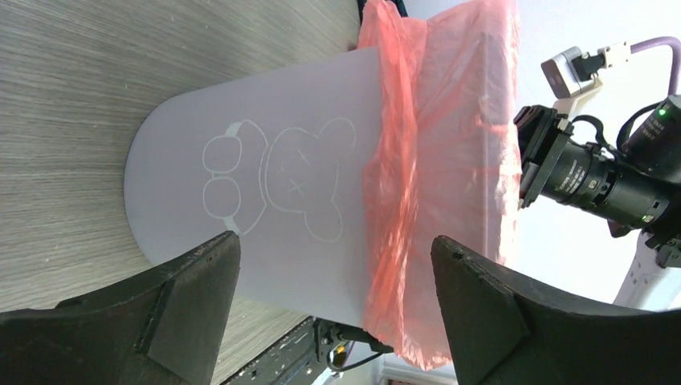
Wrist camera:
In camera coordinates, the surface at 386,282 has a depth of 18 centimeters.
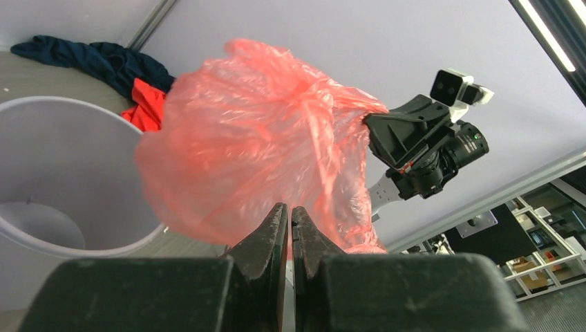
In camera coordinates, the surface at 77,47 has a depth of 80 centimeters.
